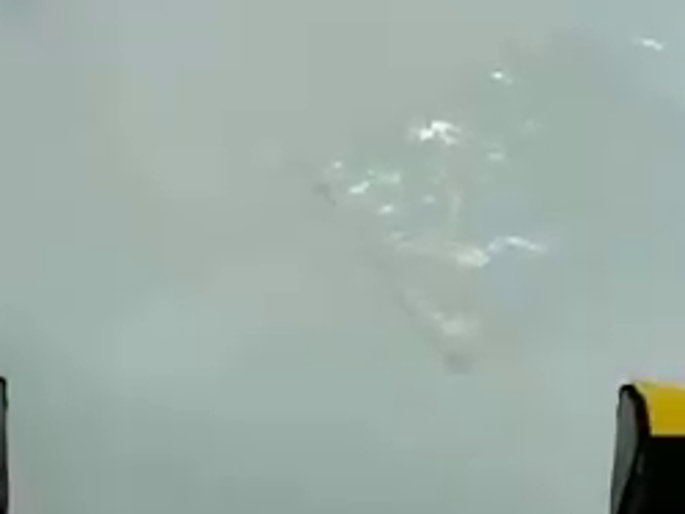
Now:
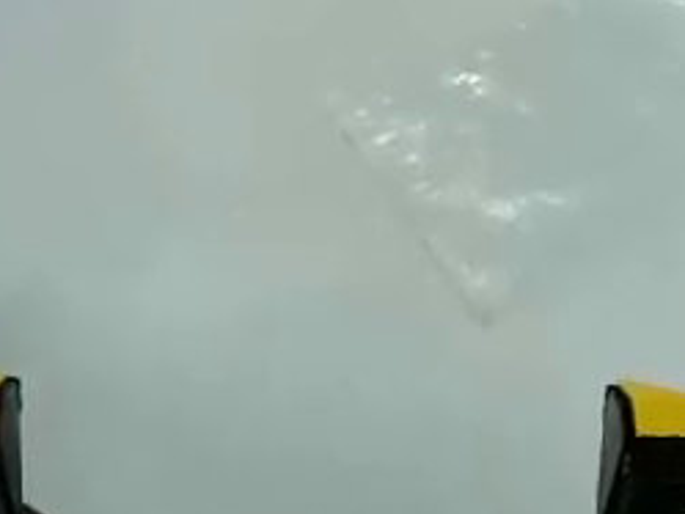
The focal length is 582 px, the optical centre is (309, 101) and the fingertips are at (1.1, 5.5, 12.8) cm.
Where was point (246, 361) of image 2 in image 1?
[225, 405]
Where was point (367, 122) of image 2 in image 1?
[342, 173]
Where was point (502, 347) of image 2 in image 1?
[478, 391]
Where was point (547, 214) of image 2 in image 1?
[519, 258]
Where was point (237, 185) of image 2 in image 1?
[215, 236]
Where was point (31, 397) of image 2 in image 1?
[17, 399]
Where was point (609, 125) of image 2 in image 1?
[581, 168]
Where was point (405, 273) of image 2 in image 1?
[381, 321]
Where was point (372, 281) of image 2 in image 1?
[349, 329]
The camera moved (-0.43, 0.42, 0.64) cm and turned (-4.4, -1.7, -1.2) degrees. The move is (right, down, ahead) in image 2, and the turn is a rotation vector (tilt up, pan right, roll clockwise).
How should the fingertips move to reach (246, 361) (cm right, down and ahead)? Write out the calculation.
Same point in image 1: (225, 405)
Lens distortion: too large to triangulate
Depth ≈ 22.0 cm
Right of the camera ≈ -2.6 cm
Down from the camera ≈ 10.6 cm
From the fingertips = (right, down, depth) - fingertips = (-2.6, 10.6, 22.0) - (1.1, 5.5, 12.8) = (-3.7, 5.1, 9.2) cm
If I closed now, would that point be between the fingertips? no
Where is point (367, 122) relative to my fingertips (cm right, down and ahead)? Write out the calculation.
Same point in image 1: (342, 173)
Lens distortion: small
Corrected for the turn = (342, 173) rotated by (4.4, 1.7, 1.2) degrees = (358, 129)
Parallax in x = 358 - 367 = -9 px, too small to triangulate
Depth ≈ 31.8 cm
Right of the camera = (x - centre x) · depth / focal length = (367 - 309) · 31.8 / 582 = 3.2 cm
Down from the camera = (y - centre y) · depth / focal length = (122 - 101) · 31.8 / 582 = 1.1 cm
From the fingertips = (right, down, depth) - fingertips = (3.2, 1.1, 31.8) - (1.1, 5.5, 12.8) = (2.1, -4.4, 19.0) cm
If I closed now, would that point be between the fingertips? no
